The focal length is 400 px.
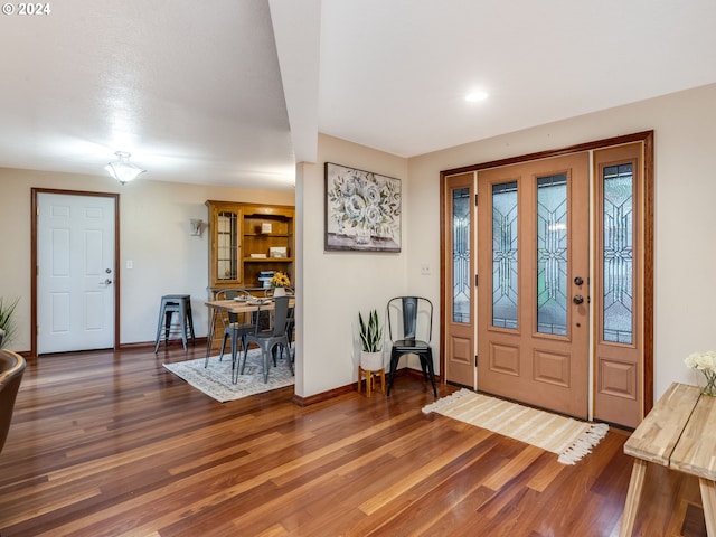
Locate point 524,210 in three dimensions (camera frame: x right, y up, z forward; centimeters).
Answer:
(140, 49, 335)

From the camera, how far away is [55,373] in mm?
4332

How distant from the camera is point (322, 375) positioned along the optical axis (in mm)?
3508

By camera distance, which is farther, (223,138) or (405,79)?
(223,138)

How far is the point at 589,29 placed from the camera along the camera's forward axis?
1896 millimetres

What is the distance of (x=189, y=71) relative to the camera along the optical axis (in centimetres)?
234

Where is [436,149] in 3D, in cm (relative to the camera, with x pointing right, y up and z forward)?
(78, 117, 391)

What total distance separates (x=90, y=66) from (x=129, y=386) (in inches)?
115

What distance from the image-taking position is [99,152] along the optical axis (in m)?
4.14

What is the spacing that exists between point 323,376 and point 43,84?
9.49 feet

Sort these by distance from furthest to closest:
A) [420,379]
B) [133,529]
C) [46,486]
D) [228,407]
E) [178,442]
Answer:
1. [420,379]
2. [228,407]
3. [178,442]
4. [46,486]
5. [133,529]

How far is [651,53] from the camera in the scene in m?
2.11

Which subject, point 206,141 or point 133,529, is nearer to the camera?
point 133,529

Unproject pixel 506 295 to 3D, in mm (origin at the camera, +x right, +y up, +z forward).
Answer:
(1305, -241, 3492)

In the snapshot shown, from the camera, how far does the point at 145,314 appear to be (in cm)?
567

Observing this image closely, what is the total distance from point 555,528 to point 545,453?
0.76m

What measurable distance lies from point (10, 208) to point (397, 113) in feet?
16.1

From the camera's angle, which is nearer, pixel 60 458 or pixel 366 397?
pixel 60 458

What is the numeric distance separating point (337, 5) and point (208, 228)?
16.0 feet

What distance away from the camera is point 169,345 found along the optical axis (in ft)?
18.7

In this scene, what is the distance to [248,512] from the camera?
1.95 metres

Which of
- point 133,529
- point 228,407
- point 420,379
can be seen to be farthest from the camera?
point 420,379

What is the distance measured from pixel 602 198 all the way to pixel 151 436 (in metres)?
3.69
